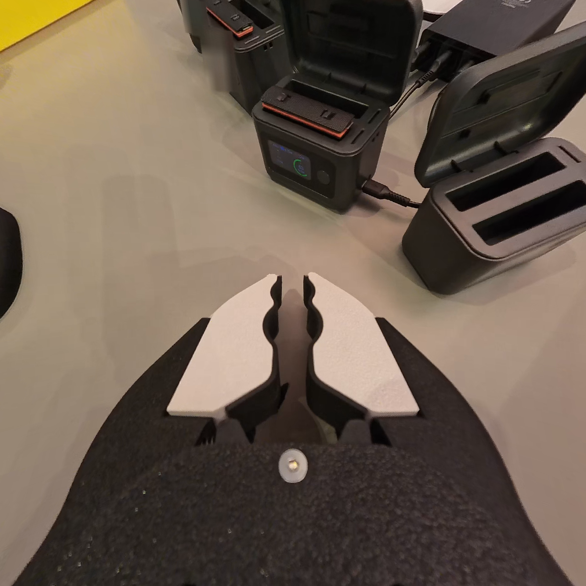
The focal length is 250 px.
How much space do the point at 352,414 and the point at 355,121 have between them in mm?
149

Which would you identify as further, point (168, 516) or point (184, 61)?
point (184, 61)

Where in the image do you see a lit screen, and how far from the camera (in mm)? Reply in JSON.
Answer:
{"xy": [291, 160], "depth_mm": 159}

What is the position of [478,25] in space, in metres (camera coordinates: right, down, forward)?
(0.144, -0.208, 0.191)

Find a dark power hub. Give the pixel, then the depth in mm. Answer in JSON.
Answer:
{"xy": [494, 22], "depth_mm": 190}

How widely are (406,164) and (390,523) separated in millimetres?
210

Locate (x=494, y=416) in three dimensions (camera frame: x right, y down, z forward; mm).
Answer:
(103, 63, 125)

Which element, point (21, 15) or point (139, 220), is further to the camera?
point (21, 15)

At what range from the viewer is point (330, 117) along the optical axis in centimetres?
13.3

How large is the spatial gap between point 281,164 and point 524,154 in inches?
5.19

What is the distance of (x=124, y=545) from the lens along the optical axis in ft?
0.13

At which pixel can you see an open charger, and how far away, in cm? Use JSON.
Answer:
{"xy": [494, 228], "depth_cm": 12.7}

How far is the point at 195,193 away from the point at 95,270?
94 mm

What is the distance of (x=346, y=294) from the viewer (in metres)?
0.11

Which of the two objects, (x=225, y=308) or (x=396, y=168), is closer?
(x=225, y=308)

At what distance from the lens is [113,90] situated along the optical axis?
0.26 metres

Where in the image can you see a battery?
(231, 19)

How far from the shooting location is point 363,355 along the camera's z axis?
0.259 feet

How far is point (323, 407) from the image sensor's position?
72mm

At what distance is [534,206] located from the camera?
122 millimetres

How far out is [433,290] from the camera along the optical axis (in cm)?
14.6
